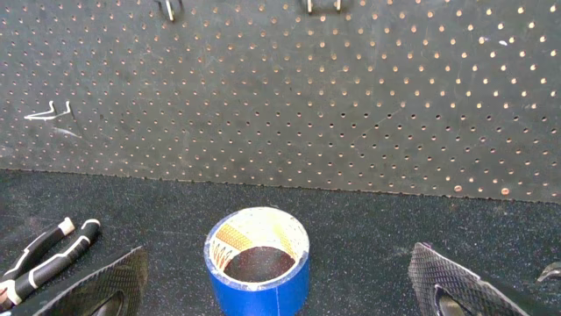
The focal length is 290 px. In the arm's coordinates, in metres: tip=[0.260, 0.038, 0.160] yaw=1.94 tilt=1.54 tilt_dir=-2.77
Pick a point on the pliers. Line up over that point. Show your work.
Pliers: pixel (44, 250)
Where the gripper would land: below the picture
Offset right in the picture ≈ -0.266 m
Offset up in the picture ≈ 0.143 m
Picture right, in the arm's axes = (cos(yaw), sin(yaw)) = (cos(1.94), sin(1.94)) = (-0.361, 0.933)
Picture up, in the arm's axes = (-sin(yaw), cos(yaw)) = (-0.933, -0.361)
Move = offset right × picture right + offset up × picture up = -0.266 × (-0.361, 0.933) + 0.143 × (-0.933, -0.361) = (-0.037, -0.300) m
Goal = tip + move = (0.260, 0.038) + (-0.037, -0.300) = (0.223, -0.262) m
Distance to move = √((-0.037)² + (-0.300)²) = 0.302 m
Lined up before moving (within 0.02 m)? 0.302 ≥ 0.02, so no
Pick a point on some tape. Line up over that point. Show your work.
Tape: pixel (259, 262)
Where the gripper would land: below the picture
Offset right in the picture ≈ -0.030 m
Offset up in the picture ≈ 0.126 m
Picture right, in the arm's axes = (cos(yaw), sin(yaw)) = (cos(1.94), sin(1.94)) = (-0.361, 0.933)
Picture up, in the arm's axes = (-sin(yaw), cos(yaw)) = (-0.933, -0.361)
Move = offset right × picture right + offset up × picture up = -0.030 × (-0.361, 0.933) + 0.126 × (-0.933, -0.361) = (-0.107, -0.073) m
Goal = tip + move = (0.260, 0.038) + (-0.107, -0.073) = (0.153, -0.035) m
Distance to move = √((-0.107)² + (-0.073)²) = 0.130 m
Lined up before moving (within 0.02 m)? 0.130 ≥ 0.02, so no
